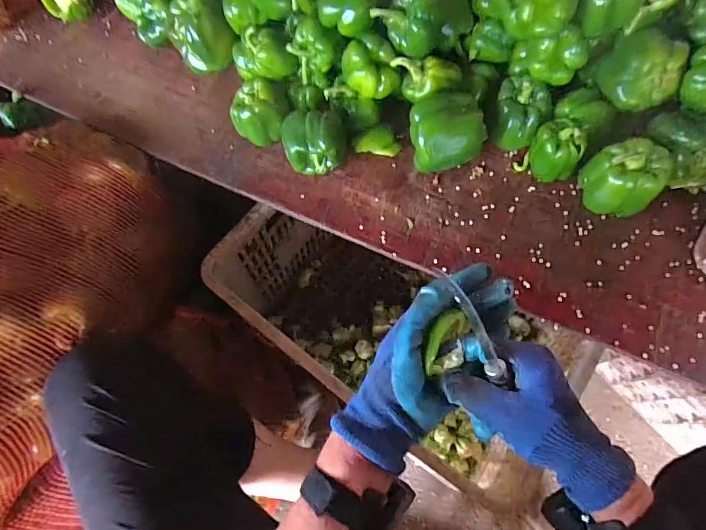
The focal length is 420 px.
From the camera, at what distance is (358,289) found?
2.923 feet

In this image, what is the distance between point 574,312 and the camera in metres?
0.48

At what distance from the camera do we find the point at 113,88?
2.219 feet

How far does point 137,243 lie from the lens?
597 millimetres

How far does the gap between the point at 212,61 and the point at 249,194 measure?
9.23 inches

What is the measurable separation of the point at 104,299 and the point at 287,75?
1.274 ft

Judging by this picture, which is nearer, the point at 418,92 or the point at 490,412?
the point at 490,412

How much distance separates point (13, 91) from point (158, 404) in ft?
1.91

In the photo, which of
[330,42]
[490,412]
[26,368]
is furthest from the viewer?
[330,42]

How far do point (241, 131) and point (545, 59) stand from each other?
40.0 cm

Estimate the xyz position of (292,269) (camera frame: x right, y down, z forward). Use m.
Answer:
(-0.121, 0.010, 0.848)

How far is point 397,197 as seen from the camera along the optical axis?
1.849ft

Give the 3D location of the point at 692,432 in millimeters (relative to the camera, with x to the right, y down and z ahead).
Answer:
(516, 254, 640)

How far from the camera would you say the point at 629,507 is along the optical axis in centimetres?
28.0

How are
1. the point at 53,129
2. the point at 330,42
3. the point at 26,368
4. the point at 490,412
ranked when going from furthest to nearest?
the point at 53,129 > the point at 330,42 > the point at 26,368 > the point at 490,412

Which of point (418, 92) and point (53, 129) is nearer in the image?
point (418, 92)

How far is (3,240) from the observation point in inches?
20.30

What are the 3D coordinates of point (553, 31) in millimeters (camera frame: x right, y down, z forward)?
(225, -262, 473)

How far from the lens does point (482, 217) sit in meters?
0.54

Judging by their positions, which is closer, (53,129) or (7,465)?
(7,465)

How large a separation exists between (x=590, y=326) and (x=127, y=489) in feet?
1.65

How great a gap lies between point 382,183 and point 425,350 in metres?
0.30

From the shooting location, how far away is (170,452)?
1.540 ft
